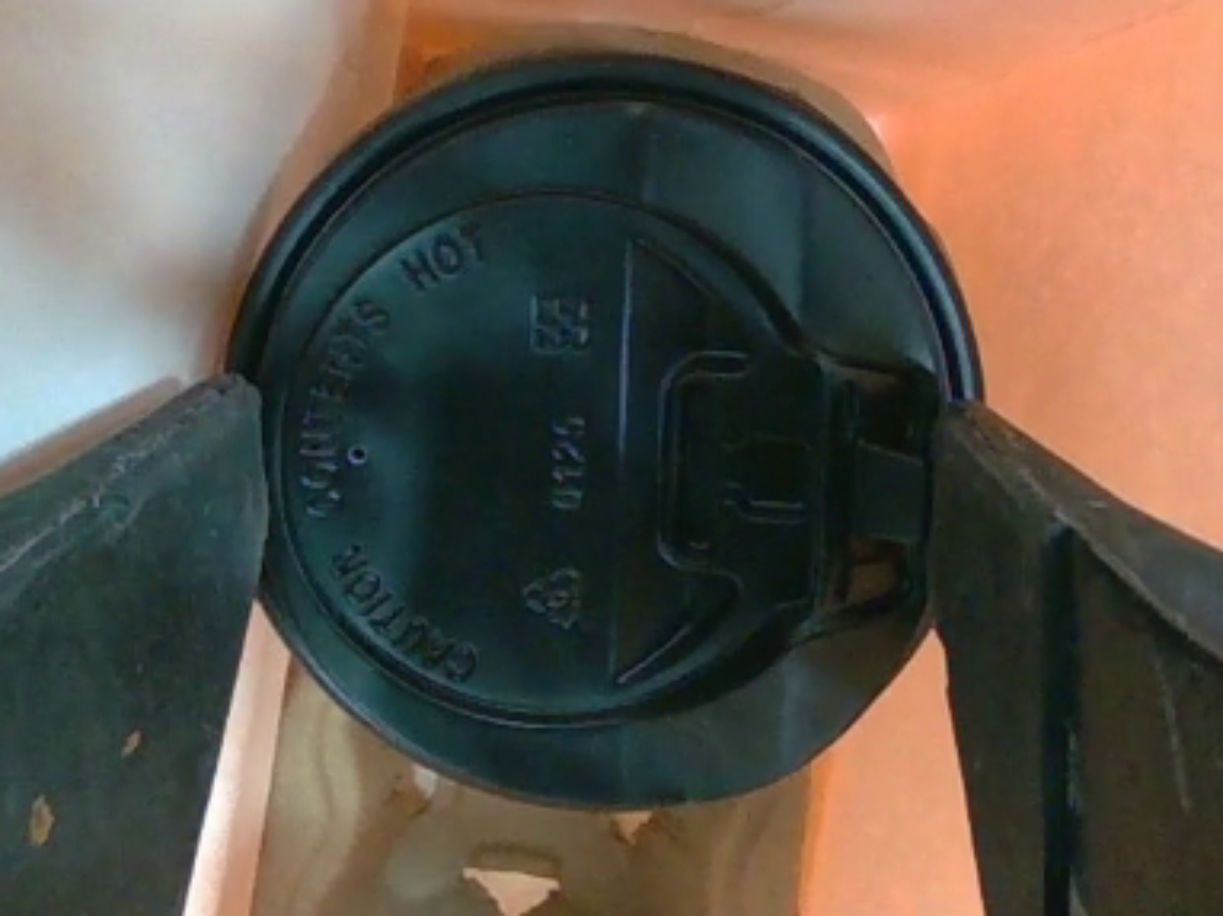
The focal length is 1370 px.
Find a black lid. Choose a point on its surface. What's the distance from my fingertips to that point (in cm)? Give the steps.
Where the fingertips would meet: at (592, 420), depth ≈ 14.9 cm
Black lid: at (598, 343), depth ≈ 14.7 cm
Forward = object depth − fingertip depth = 14.7 − 14.9 = -0.2 cm
Right of the fingertips ≈ 0.1 cm
Down from the fingertips ≈ -0.8 cm
Straight-line distance = √(forward² + right² + down²) = √((-0.2)² + 0.1² + (-0.8)²) = 0.8 cm
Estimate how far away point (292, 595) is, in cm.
14.6
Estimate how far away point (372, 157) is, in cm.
14.8
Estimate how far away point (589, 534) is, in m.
0.147
